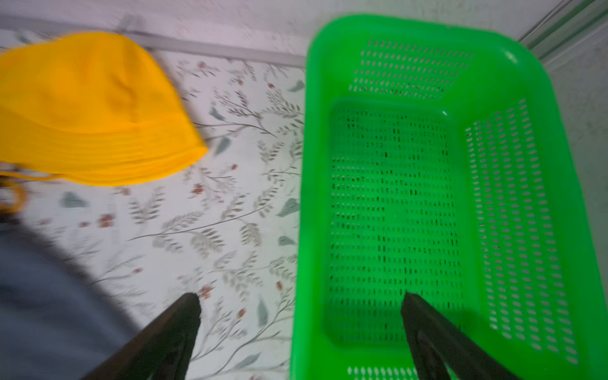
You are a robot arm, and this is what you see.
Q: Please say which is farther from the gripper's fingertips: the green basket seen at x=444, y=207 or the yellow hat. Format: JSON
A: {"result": "yellow hat"}
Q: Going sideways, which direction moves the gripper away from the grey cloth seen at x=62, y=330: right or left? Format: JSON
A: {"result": "right"}
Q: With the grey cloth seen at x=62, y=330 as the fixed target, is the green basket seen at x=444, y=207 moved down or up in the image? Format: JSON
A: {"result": "down"}
